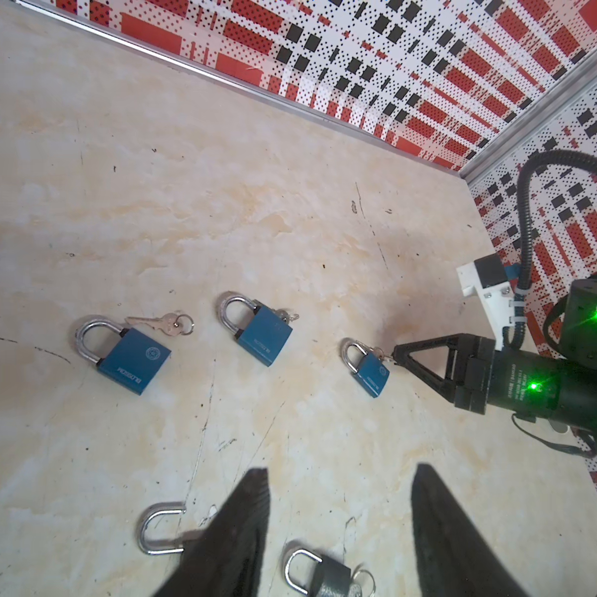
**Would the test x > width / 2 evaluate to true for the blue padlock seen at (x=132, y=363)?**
No

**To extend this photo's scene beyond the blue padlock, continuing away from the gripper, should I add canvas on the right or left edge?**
Left

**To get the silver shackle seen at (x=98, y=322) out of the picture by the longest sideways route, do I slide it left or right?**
Right

